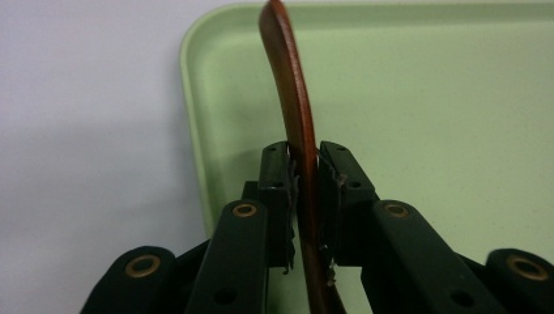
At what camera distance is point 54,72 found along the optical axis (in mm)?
120

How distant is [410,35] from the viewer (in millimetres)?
167

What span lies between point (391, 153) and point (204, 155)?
8.5 centimetres

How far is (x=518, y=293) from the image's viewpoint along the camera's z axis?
0.051 m

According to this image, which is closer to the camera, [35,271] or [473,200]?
[35,271]

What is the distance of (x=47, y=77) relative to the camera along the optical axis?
119mm

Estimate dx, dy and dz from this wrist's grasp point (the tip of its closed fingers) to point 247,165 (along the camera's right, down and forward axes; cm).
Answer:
(-2.2, 0.1, 0.5)

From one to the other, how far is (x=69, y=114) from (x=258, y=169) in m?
0.080

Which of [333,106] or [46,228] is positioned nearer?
[46,228]

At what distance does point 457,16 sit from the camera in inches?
7.01

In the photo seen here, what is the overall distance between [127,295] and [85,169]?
0.077 metres

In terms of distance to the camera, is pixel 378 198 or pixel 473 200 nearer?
pixel 378 198

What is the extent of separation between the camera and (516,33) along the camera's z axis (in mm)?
189

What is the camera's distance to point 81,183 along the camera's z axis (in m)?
0.106

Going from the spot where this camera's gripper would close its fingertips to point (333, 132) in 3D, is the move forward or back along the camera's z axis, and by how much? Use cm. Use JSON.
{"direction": "forward", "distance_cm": 1.9}

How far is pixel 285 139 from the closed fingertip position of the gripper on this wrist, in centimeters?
1.7

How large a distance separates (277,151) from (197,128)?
0.035 m

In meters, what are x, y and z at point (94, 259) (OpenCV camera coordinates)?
(-0.063, 0.035, 0.097)

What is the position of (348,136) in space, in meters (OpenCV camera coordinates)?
(0.033, -0.010, 0.132)

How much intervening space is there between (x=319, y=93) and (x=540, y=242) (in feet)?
0.408

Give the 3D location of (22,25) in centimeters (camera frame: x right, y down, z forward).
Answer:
(-11.3, -5.9, 12.6)

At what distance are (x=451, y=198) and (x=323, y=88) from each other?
0.079m

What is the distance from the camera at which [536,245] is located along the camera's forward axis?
130 millimetres

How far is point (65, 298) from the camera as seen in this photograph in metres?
0.092

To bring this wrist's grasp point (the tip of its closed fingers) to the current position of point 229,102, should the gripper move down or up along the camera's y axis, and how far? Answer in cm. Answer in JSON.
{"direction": "up", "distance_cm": 2.6}

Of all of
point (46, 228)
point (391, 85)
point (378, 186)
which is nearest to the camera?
point (46, 228)

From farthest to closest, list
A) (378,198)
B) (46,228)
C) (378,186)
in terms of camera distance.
(378,186), (46,228), (378,198)
